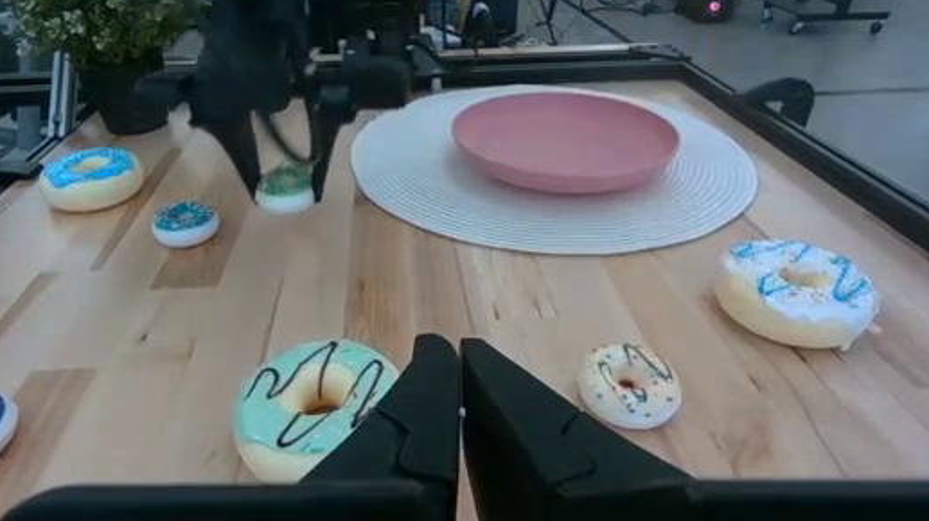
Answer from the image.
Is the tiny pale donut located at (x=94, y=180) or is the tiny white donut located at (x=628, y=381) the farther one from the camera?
tiny pale donut
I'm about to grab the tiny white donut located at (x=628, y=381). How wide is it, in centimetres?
4.6
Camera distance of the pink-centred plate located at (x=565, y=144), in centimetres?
54.4
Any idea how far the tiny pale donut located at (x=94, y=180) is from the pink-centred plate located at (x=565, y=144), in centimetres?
41.2
